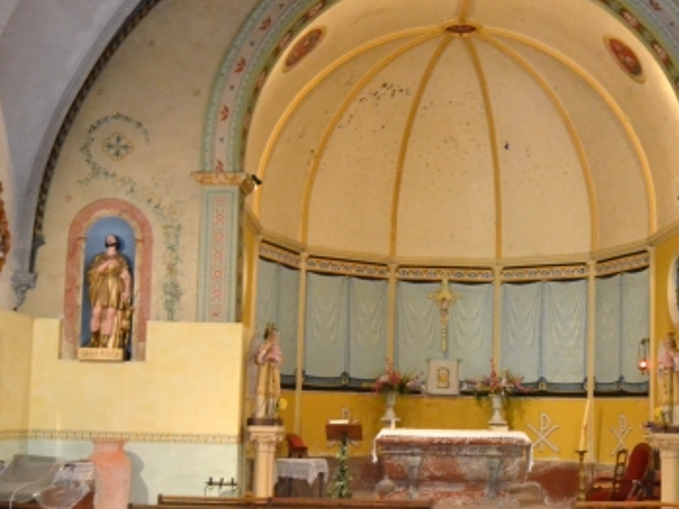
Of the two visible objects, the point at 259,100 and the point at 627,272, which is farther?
the point at 627,272

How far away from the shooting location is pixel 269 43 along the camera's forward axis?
1484 centimetres

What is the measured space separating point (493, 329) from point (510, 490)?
3595 millimetres

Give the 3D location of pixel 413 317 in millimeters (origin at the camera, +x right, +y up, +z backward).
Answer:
(1176, -1005, -19805)

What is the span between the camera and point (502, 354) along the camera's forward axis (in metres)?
19.5

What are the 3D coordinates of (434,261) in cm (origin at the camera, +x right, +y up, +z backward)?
(152, -11, -1984)

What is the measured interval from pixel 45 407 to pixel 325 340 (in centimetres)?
571

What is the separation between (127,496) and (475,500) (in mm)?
4790

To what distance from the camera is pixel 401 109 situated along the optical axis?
63.4ft

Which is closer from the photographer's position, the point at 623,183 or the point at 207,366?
the point at 207,366

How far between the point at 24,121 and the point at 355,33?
5159 mm

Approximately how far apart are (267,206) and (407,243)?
3.05 metres

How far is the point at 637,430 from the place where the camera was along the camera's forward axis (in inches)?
700

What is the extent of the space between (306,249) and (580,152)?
4457 mm

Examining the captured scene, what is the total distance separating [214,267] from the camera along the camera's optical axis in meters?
14.5

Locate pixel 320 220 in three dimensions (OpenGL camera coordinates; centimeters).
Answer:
(-29, 52, -1918)

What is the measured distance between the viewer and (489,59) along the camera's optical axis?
746 inches

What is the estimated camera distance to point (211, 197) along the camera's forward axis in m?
14.6

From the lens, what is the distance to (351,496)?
55.7ft

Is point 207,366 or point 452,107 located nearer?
point 207,366

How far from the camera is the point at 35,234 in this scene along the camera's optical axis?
561 inches
